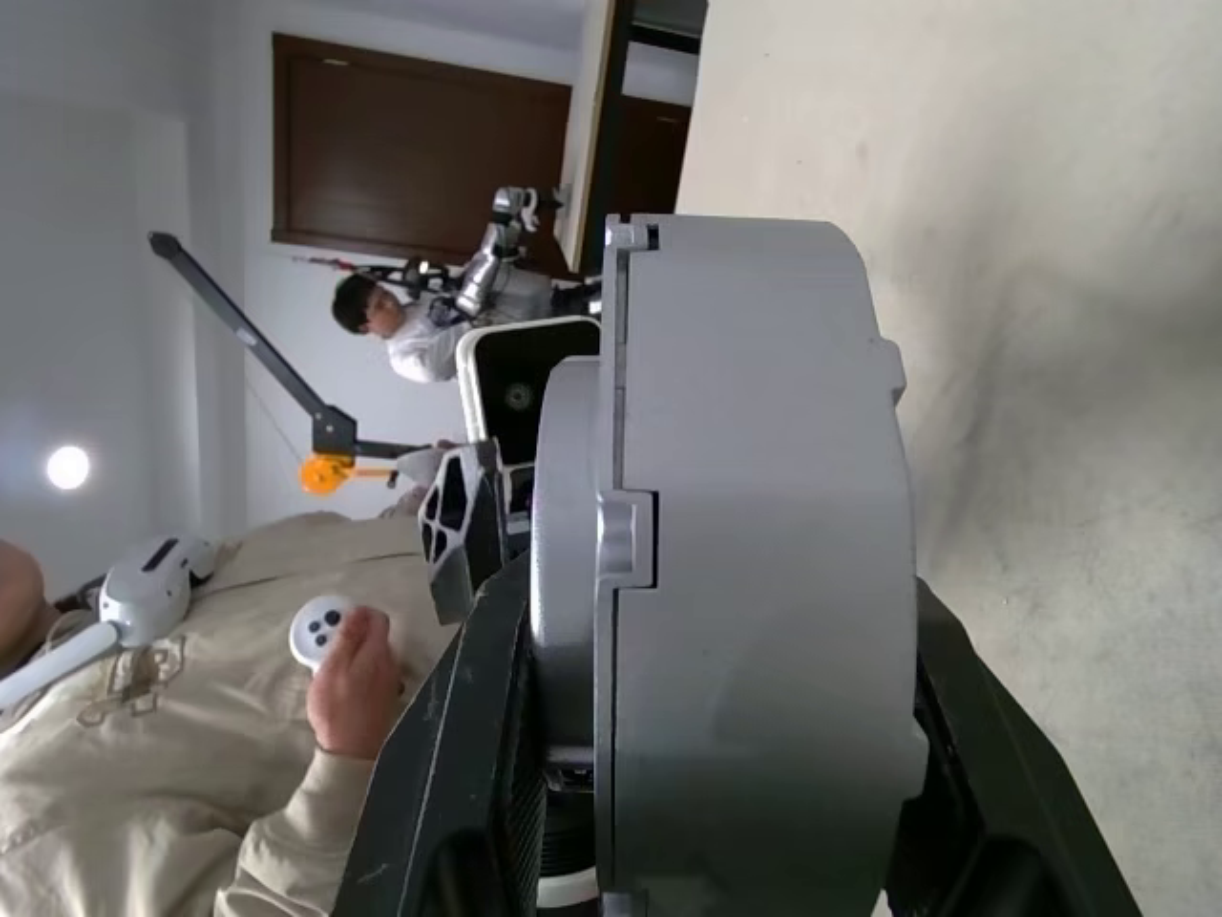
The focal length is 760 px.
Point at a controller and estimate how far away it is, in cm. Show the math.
Location: (316, 625)
Endpoints: (296, 659), (335, 594)
Apparent size = √((335 - 296)² + (659 - 594)²) = 76 px
Real size ≈ 4.9 cm
Distance from the camera = focal length · real size / apparent size = 760 · 4.9 / 76 = 49.0 cm
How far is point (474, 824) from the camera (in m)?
0.056
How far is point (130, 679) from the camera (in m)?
0.597
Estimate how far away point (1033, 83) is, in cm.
21.8
